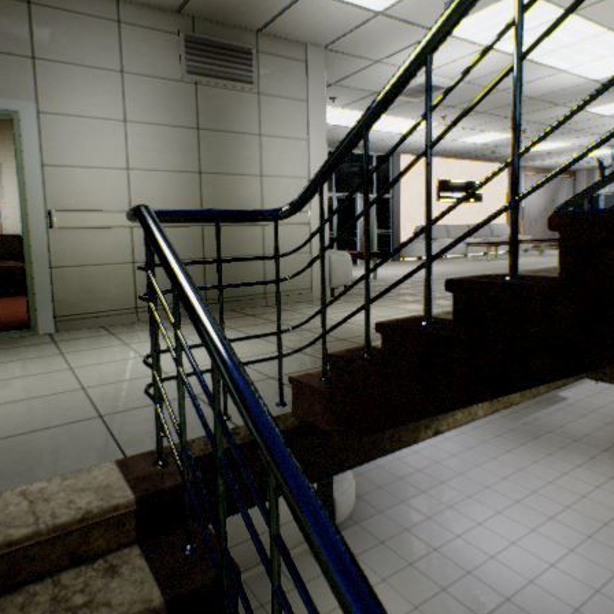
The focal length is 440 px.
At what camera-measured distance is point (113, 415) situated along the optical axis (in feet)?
6.87

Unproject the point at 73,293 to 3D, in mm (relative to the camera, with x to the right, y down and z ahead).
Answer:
(-2358, -133, 4150)

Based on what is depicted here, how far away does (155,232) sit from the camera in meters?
1.39

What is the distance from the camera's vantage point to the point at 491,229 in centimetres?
1660

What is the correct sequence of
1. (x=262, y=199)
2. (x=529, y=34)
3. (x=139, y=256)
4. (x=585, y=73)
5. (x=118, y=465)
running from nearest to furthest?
1. (x=118, y=465)
2. (x=139, y=256)
3. (x=262, y=199)
4. (x=529, y=34)
5. (x=585, y=73)

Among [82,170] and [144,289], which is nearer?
[82,170]

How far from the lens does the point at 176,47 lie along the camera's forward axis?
4.47 metres

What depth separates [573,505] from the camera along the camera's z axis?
7.66 meters

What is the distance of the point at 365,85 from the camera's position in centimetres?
719

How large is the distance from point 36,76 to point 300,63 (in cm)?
314

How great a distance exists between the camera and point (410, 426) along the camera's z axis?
8.15 ft

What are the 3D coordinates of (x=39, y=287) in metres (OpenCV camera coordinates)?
(-2.59, -0.19, 3.94)

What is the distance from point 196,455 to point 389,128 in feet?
32.8

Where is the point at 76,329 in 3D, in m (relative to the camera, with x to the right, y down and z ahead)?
(-2.34, 0.23, 4.19)

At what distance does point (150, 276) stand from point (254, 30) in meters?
4.68

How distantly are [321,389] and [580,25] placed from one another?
617 centimetres

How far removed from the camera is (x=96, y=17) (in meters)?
3.96

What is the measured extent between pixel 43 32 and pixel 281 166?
287 centimetres

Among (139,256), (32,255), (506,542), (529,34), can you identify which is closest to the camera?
(32,255)

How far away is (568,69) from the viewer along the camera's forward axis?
7.14m

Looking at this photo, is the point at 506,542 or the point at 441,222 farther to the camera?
the point at 441,222

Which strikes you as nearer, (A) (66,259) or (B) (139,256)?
(A) (66,259)

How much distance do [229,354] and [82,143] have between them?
13.1 ft
